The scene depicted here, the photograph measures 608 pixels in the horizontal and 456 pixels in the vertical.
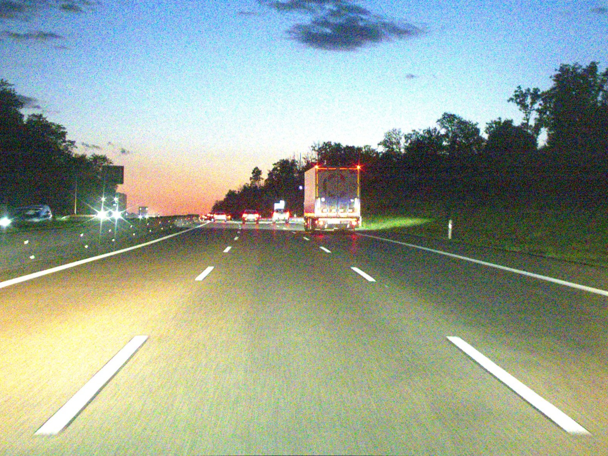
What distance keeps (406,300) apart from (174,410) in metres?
10.0

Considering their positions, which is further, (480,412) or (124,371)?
(124,371)

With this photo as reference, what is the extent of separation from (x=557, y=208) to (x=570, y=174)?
29.9 feet

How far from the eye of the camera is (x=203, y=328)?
49.4ft

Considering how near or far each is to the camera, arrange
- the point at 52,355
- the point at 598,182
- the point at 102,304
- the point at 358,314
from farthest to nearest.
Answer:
1. the point at 598,182
2. the point at 102,304
3. the point at 358,314
4. the point at 52,355

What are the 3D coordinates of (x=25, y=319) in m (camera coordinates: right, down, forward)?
(-3.44, 1.13, 16.09)

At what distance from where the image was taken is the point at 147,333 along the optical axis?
1429 centimetres

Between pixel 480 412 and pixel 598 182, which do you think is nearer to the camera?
pixel 480 412

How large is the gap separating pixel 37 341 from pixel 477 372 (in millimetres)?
4823

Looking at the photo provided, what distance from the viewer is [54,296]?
19811 mm

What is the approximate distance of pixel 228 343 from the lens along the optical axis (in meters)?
13.6

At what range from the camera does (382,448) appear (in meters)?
7.90

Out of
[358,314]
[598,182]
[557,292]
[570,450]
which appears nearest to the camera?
[570,450]

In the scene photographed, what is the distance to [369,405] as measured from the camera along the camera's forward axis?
9.50 meters

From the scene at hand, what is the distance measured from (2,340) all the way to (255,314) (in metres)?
4.09

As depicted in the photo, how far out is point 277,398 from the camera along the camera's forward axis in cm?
986

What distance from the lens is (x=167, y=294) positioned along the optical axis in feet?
66.2

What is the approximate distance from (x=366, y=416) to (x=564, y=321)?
24.6ft

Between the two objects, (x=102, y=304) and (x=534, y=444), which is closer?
(x=534, y=444)

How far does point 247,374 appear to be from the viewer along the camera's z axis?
11.1 m

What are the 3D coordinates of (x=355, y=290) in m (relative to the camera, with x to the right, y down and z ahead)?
(0.84, 1.02, 21.30)

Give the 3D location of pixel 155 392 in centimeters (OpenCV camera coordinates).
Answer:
(-116, 128, 1016)

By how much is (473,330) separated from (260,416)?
624 cm
